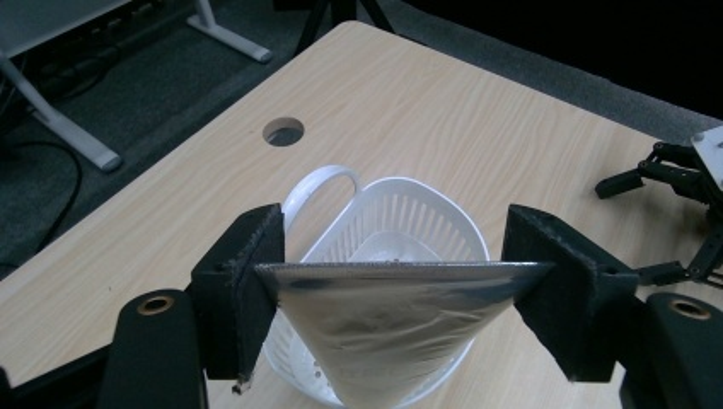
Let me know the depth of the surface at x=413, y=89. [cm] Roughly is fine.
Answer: Approximately 49 cm.
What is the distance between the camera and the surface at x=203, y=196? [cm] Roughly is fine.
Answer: Approximately 39 cm.
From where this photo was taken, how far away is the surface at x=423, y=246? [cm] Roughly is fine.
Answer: Approximately 33 cm.
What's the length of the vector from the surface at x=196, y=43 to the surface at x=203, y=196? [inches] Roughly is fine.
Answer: Approximately 60 in.
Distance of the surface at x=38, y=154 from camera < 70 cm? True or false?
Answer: False.
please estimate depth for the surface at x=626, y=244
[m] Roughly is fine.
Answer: Approximately 0.37 m.
